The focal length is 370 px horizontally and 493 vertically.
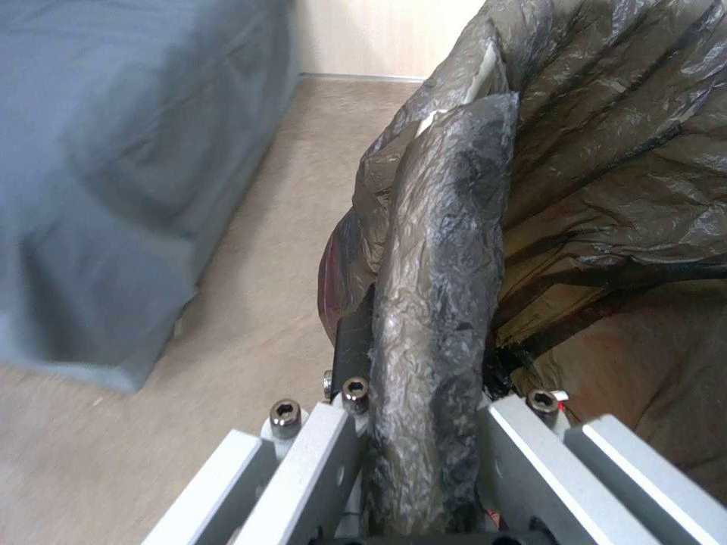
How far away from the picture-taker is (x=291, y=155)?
2.887 ft

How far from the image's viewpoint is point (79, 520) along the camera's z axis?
490 mm

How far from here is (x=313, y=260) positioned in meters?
0.702

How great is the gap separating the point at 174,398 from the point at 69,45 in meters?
0.407

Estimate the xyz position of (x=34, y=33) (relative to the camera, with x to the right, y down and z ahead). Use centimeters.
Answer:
(-47.9, -26.5, 53.3)

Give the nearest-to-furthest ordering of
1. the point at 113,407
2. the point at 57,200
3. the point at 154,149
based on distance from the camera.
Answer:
the point at 57,200 < the point at 154,149 < the point at 113,407

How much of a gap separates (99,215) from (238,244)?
34.1 centimetres

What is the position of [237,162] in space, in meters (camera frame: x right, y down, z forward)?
(-0.228, -0.155, 0.671)

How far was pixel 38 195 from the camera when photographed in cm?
36.2

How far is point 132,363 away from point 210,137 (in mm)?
288

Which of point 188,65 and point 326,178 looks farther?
point 326,178

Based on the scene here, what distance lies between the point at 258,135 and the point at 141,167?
30.4 cm

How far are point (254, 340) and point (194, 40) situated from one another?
1.180ft

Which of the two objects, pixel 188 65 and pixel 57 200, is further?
pixel 188 65

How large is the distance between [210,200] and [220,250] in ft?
0.454

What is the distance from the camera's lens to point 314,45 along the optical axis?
1033 millimetres

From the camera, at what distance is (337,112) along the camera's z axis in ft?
3.173

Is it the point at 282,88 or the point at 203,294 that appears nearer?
the point at 203,294

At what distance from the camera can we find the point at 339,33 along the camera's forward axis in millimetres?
1000

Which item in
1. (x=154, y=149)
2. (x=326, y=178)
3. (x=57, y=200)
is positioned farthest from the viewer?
(x=326, y=178)

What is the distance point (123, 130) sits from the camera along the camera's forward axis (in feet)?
1.428

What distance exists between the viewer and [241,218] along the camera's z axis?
2.546 ft

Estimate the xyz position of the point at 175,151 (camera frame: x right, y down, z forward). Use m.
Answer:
(-0.262, -0.130, 0.512)
